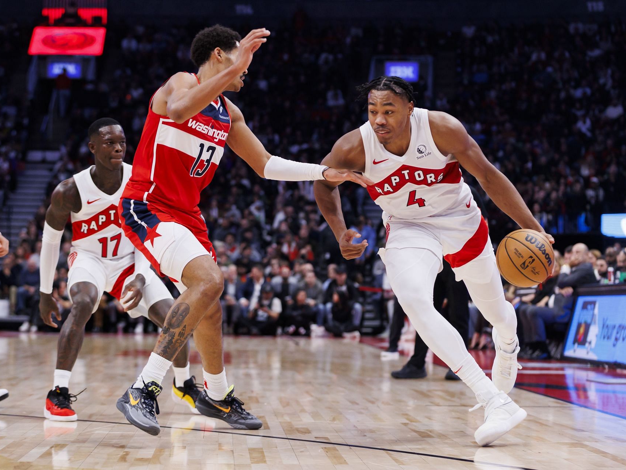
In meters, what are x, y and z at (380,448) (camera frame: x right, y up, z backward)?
(0.35, -1.12, -3.60)

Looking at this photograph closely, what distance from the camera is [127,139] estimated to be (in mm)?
20546

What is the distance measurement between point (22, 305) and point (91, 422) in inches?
453

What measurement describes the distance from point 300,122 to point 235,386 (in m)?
16.4

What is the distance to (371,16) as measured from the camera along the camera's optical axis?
2498 cm

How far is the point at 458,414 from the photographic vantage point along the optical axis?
186 inches

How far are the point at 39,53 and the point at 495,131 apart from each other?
14922mm

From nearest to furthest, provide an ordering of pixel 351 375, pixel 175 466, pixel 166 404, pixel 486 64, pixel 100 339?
1. pixel 175 466
2. pixel 166 404
3. pixel 351 375
4. pixel 100 339
5. pixel 486 64

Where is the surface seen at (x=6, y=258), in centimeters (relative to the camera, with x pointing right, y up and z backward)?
(-709, -54, -1571)

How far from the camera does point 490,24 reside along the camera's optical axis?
24206mm

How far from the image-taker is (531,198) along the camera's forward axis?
1636 cm

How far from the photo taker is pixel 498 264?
168 inches

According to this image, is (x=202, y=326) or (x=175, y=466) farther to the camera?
(x=202, y=326)

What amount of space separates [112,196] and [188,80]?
157cm

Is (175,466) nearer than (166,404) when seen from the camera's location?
Yes

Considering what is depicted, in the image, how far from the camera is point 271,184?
18.8 metres

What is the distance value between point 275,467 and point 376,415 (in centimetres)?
163

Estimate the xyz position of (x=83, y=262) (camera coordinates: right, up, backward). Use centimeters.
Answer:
(-167, -20, -495)

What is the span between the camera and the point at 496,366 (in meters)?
4.49

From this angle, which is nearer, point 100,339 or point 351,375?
point 351,375

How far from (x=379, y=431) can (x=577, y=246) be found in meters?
6.33

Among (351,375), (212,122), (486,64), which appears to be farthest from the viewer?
(486,64)

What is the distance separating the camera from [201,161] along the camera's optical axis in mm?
3923
